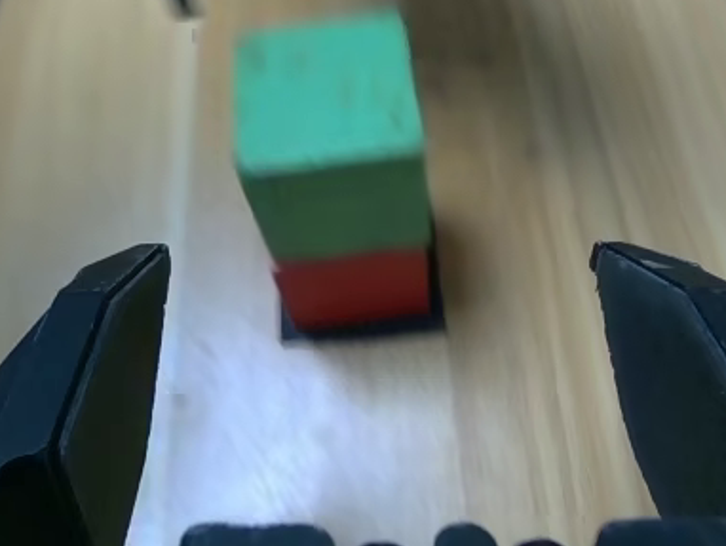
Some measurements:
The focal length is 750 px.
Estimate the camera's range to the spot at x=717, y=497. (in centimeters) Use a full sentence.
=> Seen from the camera, the spot at x=717, y=497 lies at a depth of 8.9cm.
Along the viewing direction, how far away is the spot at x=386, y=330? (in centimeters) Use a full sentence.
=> The estimated depth of the spot at x=386, y=330 from the camera is 21.6cm.
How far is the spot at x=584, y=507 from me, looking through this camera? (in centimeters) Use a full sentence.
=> The spot at x=584, y=507 sits 18.9cm from the camera.
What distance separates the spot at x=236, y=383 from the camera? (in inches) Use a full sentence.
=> In this image, the depth of the spot at x=236, y=383 is roughly 8.3in.
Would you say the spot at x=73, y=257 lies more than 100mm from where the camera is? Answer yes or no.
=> yes
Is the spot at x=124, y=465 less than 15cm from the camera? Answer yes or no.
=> yes
